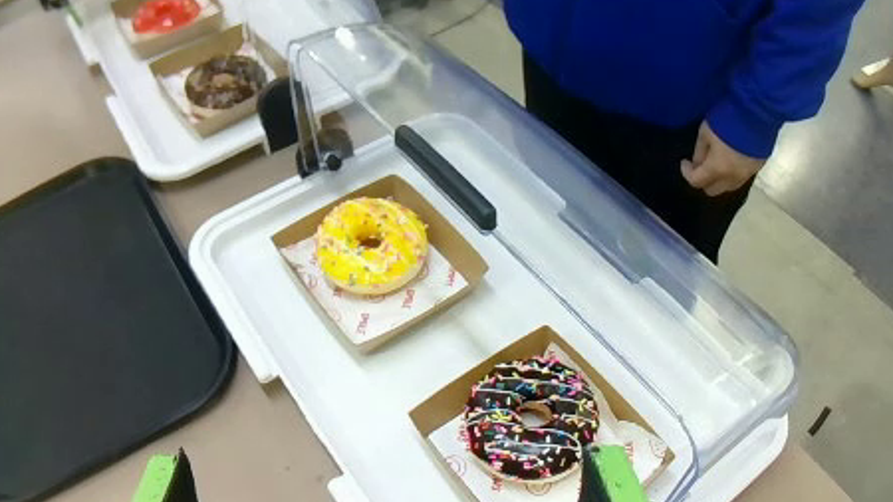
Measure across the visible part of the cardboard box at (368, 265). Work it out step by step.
Physical span ≈ 13.5 cm
Edges: (309, 301), (447, 220)
Span in pixels = √((447 - 309)² + (301 - 220)²) = 160 px
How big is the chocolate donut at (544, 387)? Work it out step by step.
Physical span ≈ 9.2 cm
Edges: (465, 418), (598, 418)
Span in pixels = 598 - 465 = 133 px
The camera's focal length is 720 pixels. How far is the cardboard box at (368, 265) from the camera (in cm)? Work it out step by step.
Depth = focal length · physical span / span in pixels = 720 · 13.5 / 160 = 60.8 cm
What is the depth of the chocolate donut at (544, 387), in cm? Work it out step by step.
Depth = focal length · physical span / span in pixels = 720 · 9.2 / 133 = 49.8 cm
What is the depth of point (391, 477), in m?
0.482
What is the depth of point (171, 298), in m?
0.605
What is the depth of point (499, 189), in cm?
44.0
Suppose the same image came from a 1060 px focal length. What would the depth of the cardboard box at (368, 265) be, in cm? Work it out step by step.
Depth = focal length · physical span / span in pixels = 1060 · 13.5 / 160 = 89.4 cm
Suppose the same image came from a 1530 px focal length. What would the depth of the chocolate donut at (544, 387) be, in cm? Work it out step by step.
Depth = focal length · physical span / span in pixels = 1530 · 9.2 / 133 = 105.8 cm
